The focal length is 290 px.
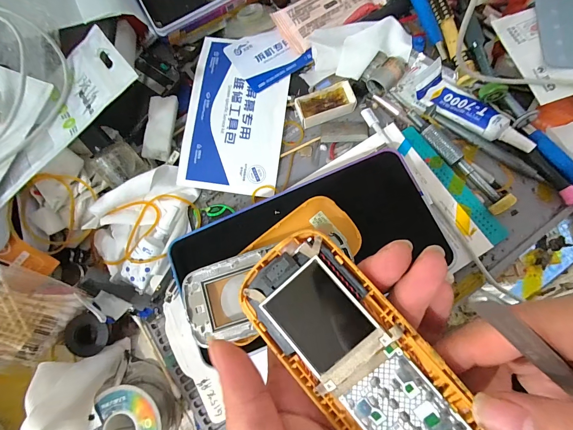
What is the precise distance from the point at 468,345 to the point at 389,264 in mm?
48

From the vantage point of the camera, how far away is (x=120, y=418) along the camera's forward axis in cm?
19.1

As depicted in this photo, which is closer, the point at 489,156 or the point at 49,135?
the point at 49,135

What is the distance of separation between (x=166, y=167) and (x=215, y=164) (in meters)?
0.040

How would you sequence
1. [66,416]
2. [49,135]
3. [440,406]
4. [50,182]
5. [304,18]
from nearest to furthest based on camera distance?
[440,406], [66,416], [49,135], [50,182], [304,18]

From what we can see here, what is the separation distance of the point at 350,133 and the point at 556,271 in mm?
185

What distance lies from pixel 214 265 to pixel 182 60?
0.198 metres

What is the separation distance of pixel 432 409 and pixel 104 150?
10.55 inches

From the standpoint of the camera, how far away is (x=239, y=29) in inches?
10.46

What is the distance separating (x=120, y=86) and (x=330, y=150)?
6.35 inches

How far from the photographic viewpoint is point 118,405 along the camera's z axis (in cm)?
19.2

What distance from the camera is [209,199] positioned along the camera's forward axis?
250 mm

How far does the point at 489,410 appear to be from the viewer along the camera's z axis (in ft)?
0.359

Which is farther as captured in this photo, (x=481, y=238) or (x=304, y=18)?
(x=304, y=18)

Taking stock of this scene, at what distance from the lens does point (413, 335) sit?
122 mm

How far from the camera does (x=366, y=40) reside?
0.244 m

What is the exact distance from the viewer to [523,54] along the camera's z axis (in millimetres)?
219

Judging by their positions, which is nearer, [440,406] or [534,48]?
[440,406]

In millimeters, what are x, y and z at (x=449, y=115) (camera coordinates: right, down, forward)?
(131, -80, 234)

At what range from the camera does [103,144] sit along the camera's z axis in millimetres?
231

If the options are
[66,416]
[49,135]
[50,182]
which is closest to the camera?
[66,416]

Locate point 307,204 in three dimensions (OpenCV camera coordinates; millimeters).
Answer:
(15, -8, 216)

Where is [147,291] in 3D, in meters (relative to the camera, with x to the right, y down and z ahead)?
(-0.108, 0.060, 0.227)
